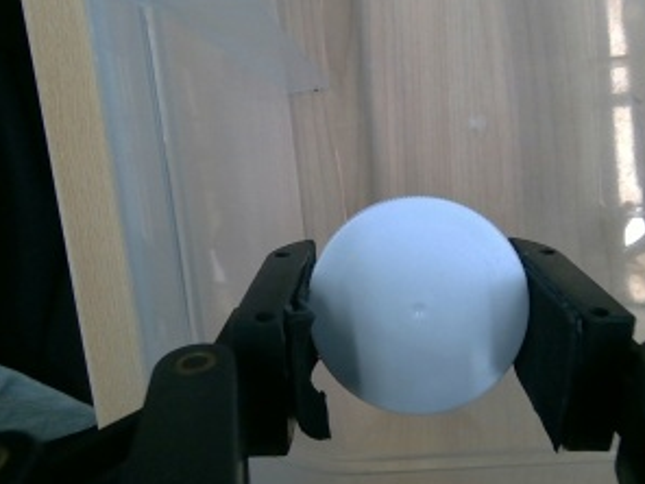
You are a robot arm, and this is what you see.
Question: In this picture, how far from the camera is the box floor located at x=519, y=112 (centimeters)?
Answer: 16.3 cm

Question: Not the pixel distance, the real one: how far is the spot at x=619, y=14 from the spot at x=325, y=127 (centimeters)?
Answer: 11.0 cm

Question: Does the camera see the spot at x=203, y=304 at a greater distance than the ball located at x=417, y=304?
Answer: Yep

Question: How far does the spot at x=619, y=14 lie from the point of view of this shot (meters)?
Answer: 0.152 m

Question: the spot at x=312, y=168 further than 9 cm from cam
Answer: Yep

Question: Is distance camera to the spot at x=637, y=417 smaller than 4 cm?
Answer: Nope

